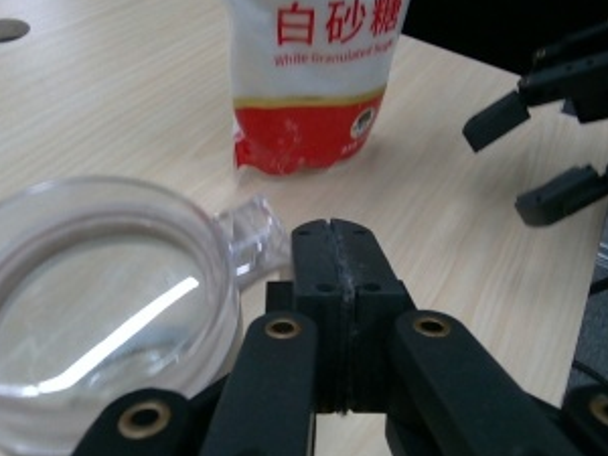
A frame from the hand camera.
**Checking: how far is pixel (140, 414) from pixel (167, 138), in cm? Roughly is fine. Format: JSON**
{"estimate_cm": 29}

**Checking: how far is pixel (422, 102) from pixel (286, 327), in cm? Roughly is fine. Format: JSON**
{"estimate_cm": 34}

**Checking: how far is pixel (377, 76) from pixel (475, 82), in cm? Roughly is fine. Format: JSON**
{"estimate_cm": 20}

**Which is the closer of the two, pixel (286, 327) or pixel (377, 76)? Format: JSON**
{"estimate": "pixel (286, 327)"}

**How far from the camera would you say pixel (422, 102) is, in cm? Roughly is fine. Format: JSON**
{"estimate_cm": 38}

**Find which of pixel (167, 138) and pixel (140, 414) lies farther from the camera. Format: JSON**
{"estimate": "pixel (167, 138)"}

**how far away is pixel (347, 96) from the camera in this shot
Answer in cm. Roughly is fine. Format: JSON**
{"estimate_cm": 25}

